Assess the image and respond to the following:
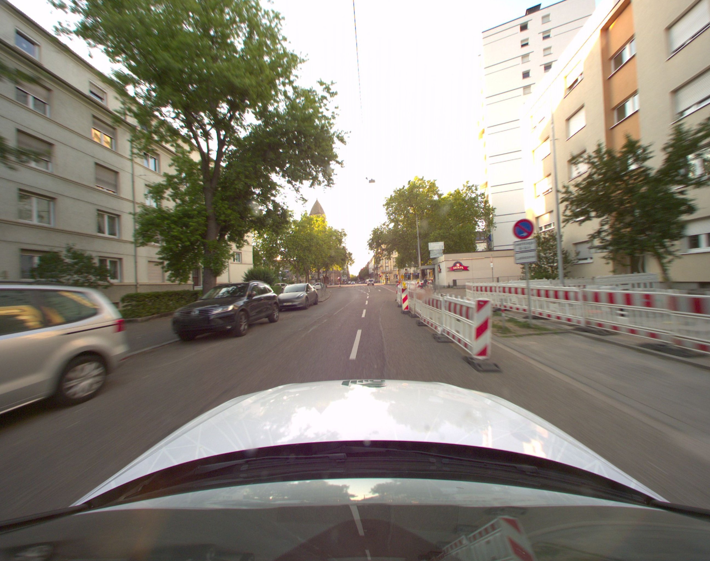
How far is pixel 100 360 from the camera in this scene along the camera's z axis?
397cm

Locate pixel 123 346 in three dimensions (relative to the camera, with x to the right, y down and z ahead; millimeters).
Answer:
(-3850, 1086, 4318)

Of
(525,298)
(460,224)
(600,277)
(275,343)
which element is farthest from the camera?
(460,224)

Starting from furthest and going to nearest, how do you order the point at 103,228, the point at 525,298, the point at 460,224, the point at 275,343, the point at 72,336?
the point at 460,224 → the point at 103,228 → the point at 525,298 → the point at 275,343 → the point at 72,336

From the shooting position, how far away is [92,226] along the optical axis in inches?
660

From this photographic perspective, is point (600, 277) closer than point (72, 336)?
No

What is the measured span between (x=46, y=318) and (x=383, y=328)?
23.5 ft

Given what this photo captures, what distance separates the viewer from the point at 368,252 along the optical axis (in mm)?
54246

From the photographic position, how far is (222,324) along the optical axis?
7569 mm

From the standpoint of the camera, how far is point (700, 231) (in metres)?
10.7

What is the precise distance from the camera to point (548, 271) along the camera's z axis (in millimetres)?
17768

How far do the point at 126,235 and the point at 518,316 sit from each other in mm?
24722

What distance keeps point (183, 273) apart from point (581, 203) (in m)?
19.6

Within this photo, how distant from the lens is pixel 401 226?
157 ft

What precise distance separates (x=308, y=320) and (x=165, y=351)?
195 inches

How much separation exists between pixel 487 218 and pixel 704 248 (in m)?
36.5

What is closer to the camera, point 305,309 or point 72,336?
point 72,336

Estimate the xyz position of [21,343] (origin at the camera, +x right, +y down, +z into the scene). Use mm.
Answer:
(-3934, 746, 3088)

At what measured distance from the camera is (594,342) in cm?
593

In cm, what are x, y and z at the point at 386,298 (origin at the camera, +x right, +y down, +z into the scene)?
(222, 165, 2213)

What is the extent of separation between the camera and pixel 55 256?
12.7 meters

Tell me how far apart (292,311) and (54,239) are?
13.5m

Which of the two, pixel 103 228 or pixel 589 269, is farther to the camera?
pixel 103 228
